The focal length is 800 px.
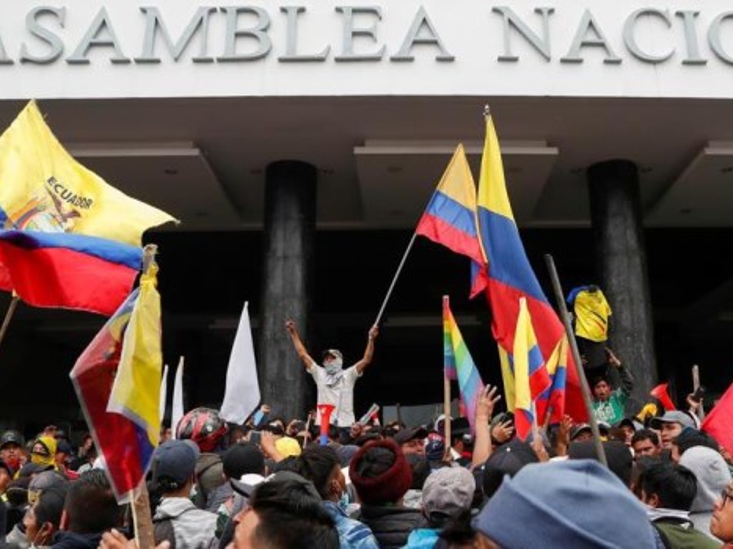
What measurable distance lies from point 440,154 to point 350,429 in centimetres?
556

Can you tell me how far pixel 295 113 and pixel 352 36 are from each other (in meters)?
1.39

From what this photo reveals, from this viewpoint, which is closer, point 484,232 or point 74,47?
point 484,232

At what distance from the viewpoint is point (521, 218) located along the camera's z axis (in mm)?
15798

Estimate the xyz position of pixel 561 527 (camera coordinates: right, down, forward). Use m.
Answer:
(0.37, 0.48, 1.52)

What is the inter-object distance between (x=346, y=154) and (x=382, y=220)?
113 inches

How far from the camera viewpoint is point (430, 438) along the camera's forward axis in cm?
641

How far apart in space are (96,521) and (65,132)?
1049 centimetres

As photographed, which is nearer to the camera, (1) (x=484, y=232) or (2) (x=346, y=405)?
(1) (x=484, y=232)

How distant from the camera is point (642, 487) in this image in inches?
139

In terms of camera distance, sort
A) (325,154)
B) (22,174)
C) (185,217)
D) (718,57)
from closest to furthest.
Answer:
(22,174), (718,57), (325,154), (185,217)

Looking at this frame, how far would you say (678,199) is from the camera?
48.6 feet

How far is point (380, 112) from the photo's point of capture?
1175cm

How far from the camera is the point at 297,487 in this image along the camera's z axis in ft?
7.85

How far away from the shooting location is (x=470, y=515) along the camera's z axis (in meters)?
2.18

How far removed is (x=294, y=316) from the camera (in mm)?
12624

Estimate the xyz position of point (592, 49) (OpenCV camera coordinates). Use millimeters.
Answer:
(3164, -3153, 11150)

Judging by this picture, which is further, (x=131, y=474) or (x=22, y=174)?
(x=22, y=174)

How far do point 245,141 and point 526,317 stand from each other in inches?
334

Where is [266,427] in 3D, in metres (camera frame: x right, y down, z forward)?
(-0.77, 1.17, 6.21)

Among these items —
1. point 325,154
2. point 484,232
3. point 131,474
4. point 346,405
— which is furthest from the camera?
point 325,154

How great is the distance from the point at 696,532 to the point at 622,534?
5.65 feet

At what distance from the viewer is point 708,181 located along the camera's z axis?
13800mm
